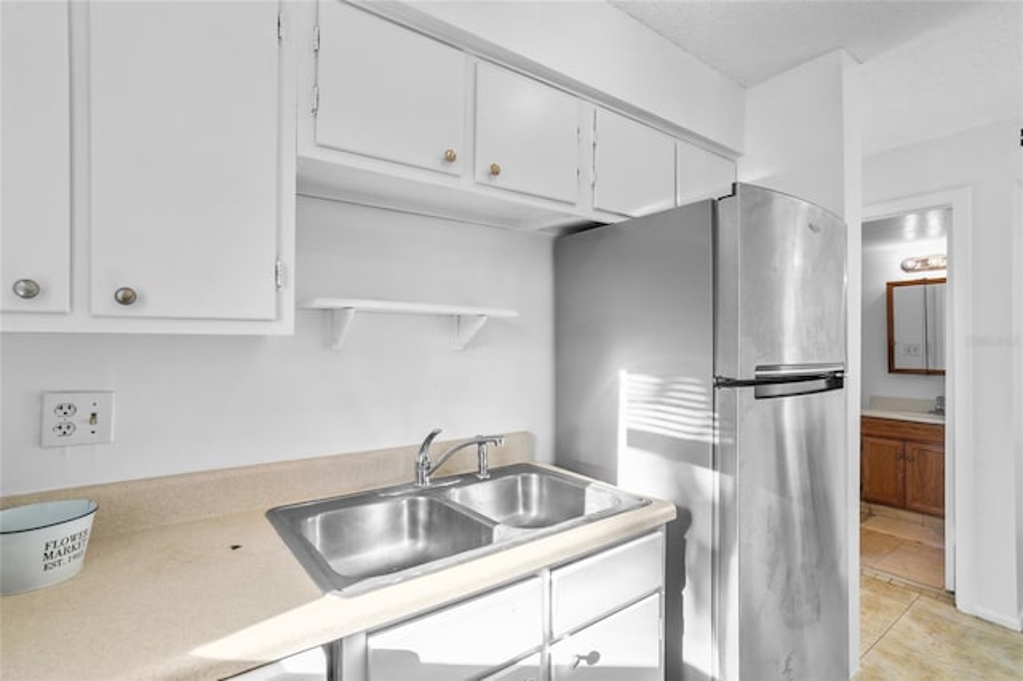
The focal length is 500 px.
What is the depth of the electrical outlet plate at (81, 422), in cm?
117.3
